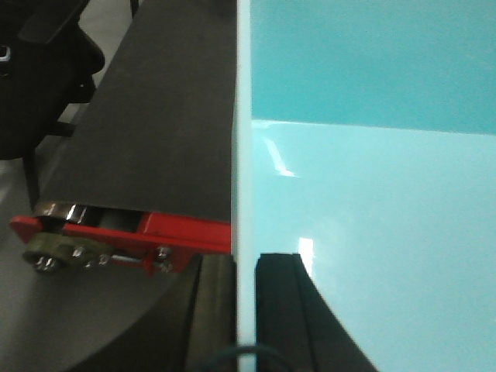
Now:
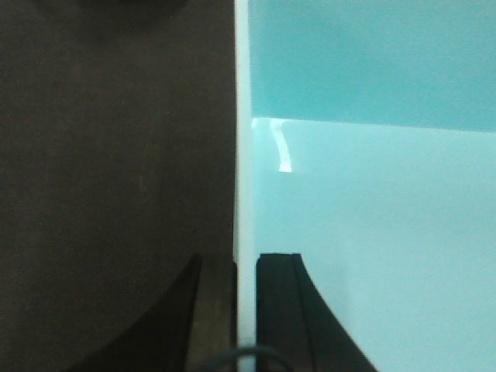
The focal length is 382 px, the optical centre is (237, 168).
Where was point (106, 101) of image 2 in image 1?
[118, 169]
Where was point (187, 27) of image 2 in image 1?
[185, 110]
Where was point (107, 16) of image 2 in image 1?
[119, 99]
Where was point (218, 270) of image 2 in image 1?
on the gripper
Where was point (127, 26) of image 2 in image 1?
[136, 108]
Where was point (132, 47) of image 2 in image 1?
[140, 125]
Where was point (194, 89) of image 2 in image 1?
[190, 160]
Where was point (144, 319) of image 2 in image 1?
on the gripper
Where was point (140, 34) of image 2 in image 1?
[147, 114]
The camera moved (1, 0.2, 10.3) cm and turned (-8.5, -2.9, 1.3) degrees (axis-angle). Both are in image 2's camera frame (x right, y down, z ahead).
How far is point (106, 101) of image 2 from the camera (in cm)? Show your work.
Match in image 1: (118, 169)
Lens distortion: small
Corrected for the turn = (118, 169) rotated by (8.5, 2.9, -1.3) degrees = (137, 115)
Disparity in x = 137 - 106 = 31 px
Pixels from centre = 137 - 237 = -100 px
Depth = (focal length × move right - pixels from centre × move ahead) / disparity = (382 × 1 - (-100) × 10.3) / 31 = (382 - (-1030)) / 31 = 1412 / 31 = 45.5 cm
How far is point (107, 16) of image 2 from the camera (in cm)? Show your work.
Match in image 1: (119, 99)
Lens distortion: small
Corrected for the turn = (119, 99) rotated by (8.5, 2.9, -1.3) degrees = (134, 42)
Disparity in x = 134 - 107 = 27 px
Pixels from centre = 134 - 237 = -103 px
Depth = (focal length × move right - pixels from centre × move ahead) / disparity = (382 × 1 - (-103) × 10.3) / 27 = (382 - (-1060.9)) / 27 = 1442.9 / 27 = 53.4 cm
